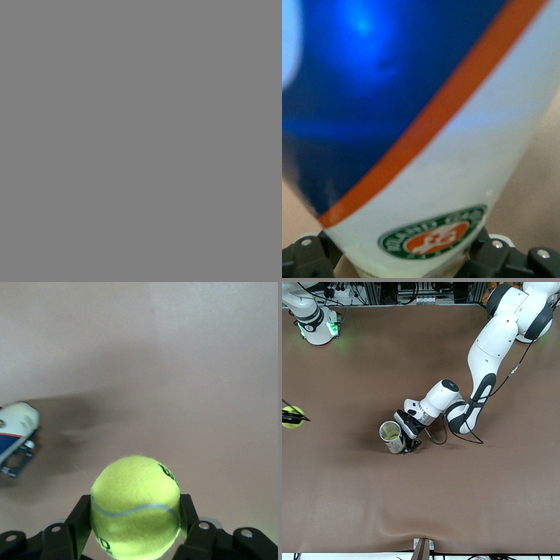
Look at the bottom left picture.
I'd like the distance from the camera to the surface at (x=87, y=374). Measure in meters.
0.470
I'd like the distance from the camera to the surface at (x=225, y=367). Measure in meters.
0.450
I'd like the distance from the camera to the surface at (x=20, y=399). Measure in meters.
0.499
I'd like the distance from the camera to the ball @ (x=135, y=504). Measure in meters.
0.126
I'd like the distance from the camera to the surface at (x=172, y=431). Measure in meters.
0.511
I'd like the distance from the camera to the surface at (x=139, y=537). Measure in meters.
0.122
